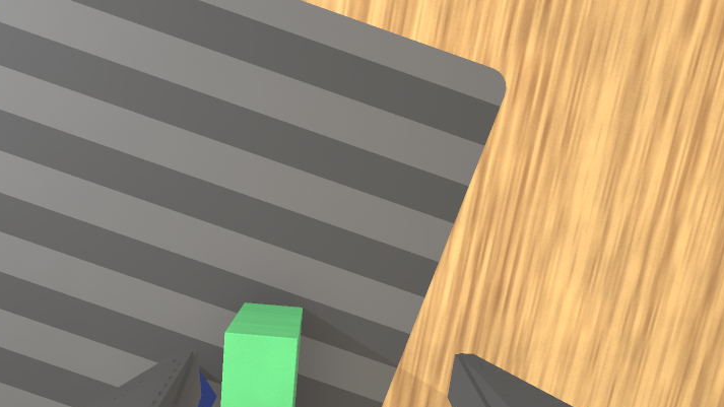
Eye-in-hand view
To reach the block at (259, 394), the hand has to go left.
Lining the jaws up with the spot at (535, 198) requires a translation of 12.3 centimetres to the right and 2.9 centimetres up.
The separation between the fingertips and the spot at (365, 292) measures 11.1 centimetres.
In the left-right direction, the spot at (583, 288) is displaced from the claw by 15.3 centimetres to the right.
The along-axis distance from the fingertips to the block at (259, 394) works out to 4.7 centimetres.
